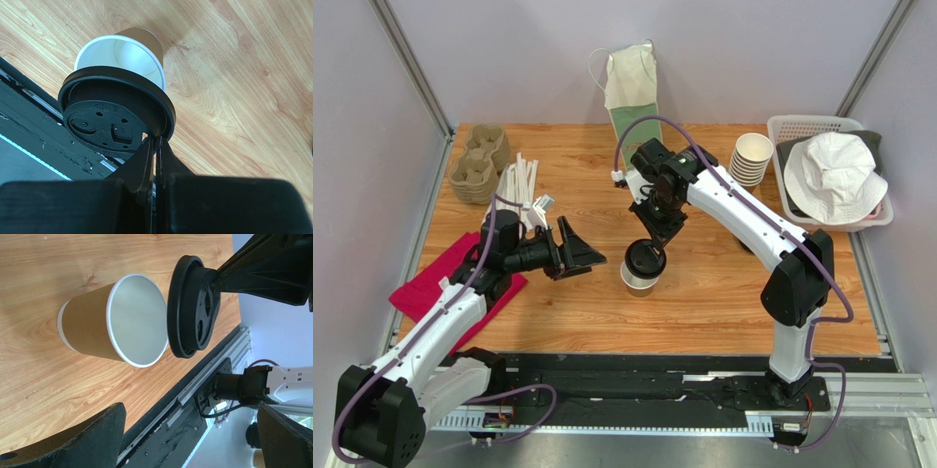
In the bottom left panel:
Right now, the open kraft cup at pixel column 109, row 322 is 11.2 cm from the gripper tips.
